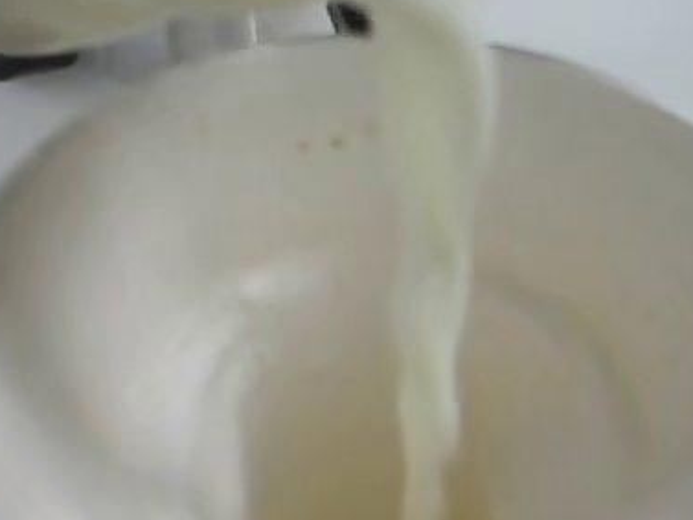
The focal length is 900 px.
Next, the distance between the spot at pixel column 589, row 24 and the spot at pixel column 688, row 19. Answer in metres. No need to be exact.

0.04 m.

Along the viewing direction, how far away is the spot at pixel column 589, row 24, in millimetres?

405 mm.

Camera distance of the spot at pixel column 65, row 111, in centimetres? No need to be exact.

38 cm.

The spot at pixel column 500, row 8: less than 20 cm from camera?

No.

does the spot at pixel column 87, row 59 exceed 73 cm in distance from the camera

No.

